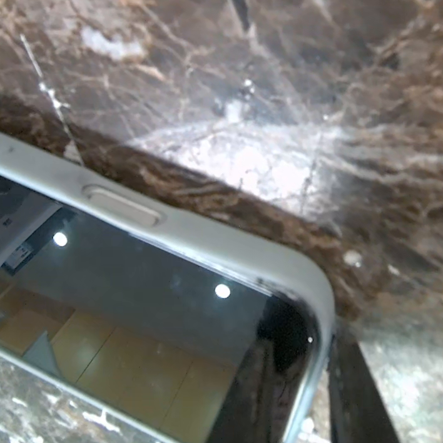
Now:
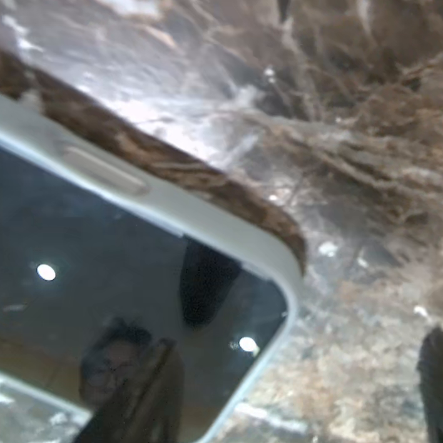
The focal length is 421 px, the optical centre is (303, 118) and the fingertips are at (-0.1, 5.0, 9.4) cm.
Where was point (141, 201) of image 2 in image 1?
[158, 232]
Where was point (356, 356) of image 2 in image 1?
[418, 380]
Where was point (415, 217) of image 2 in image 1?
[437, 211]
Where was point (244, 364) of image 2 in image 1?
[292, 391]
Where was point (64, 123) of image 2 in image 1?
[96, 167]
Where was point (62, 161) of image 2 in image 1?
[91, 204]
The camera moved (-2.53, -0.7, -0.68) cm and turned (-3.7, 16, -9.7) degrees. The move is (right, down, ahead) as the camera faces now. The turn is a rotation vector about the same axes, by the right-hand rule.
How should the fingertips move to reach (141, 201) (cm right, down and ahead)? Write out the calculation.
Match in image 1: (158, 232)
Lens distortion: small
Corrected for the turn = (158, 232) rotated by (3.7, -16, 9.7) degrees = (-6, 178)
Disparity in x = -6 - 141 = -147 px
Pixels from centre = -6 - 303 = -309 px
Depth = (focal length * move right - pixels from centre * move ahead) / disparity = (421 * (-2.53) - (-309) * (-0.68)) / (-147) = (-1065.13 - 210.12) / (-147) = -1275.25 / (-147) = 8.7 cm
Right of the camera = (x - centre x) * depth / focal length = (141 - 303) * 8.7 / 421 = -3.3 cm
Down from the camera = (y - centre y) * depth / focal length = (201 - 118) * 8.7 / 421 = 1.7 cm
Offset = (right, down, depth) - fingertips = (-3.3, 1.7, 8.7) - (-0.1, 5.0, 9.4) = (-3.2, -3.3, -0.7) cm
Between the fingers? no
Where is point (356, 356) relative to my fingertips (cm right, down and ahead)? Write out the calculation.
Match in image 1: (418, 380)
Lens distortion: small
Corrected for the turn = (418, 380) rotated by (3.7, -16, 9.7) degrees = (256, 344)
Disparity in x = 256 - 356 = -100 px
Pixels from centre = 256 - 303 = -47 px
Depth = (focal length * move right - pixels from centre * move ahead) / disparity = (421 * (-2.53) - (-47) * (-0.68)) / (-100) = (-1065.13 - 31.96) / (-100) = -1097.09 / (-100) = 11.0 cm
Right of the camera ≈ 1.4 cm
Down from the camera ≈ 5.9 cm
Offset = (right, down, depth) - fingertips = (1.4, 5.9, 11.0) - (-0.1, 5.0, 9.4) = (1.5, 0.9, 1.6) cm
Between the fingers? maybe
